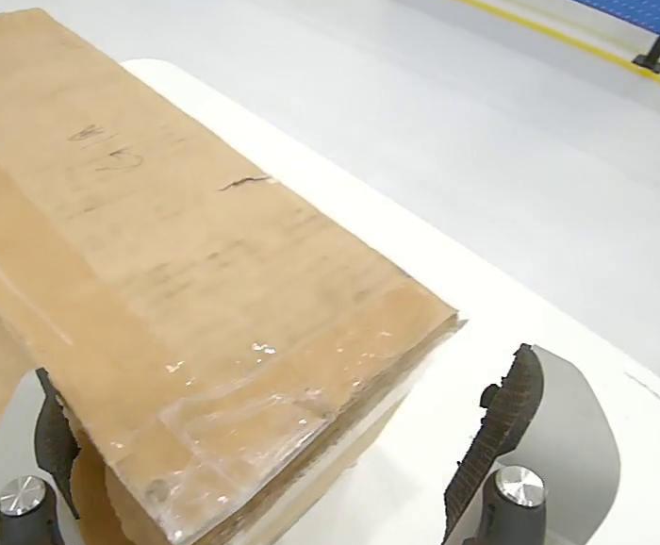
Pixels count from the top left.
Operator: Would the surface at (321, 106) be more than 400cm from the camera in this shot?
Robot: no
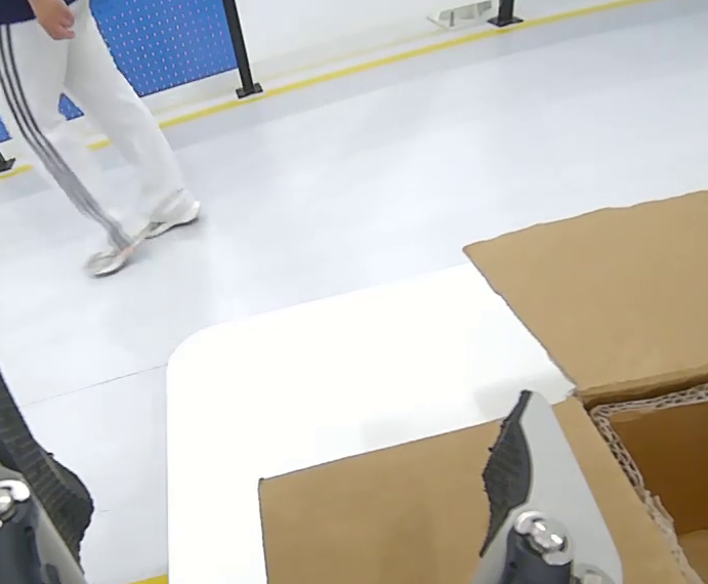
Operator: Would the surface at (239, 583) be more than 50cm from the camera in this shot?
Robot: no
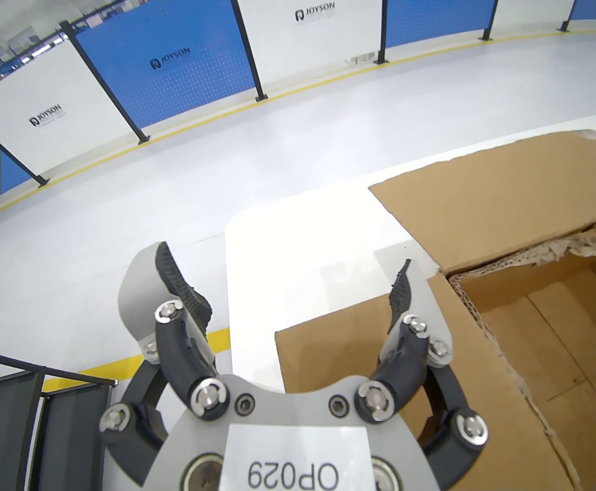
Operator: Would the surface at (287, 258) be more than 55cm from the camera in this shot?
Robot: no
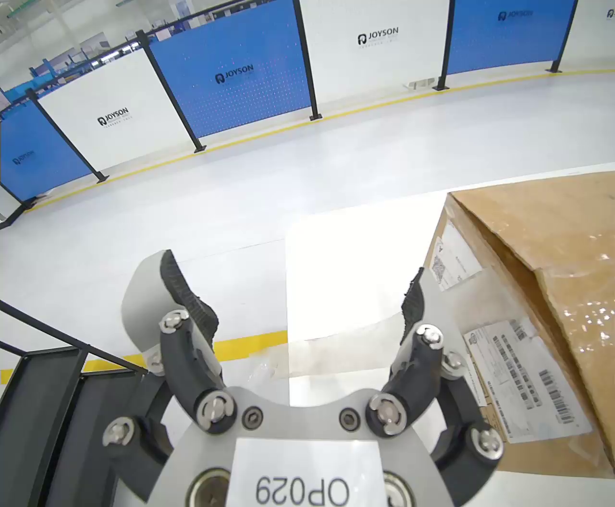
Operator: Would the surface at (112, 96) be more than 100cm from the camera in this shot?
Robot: yes
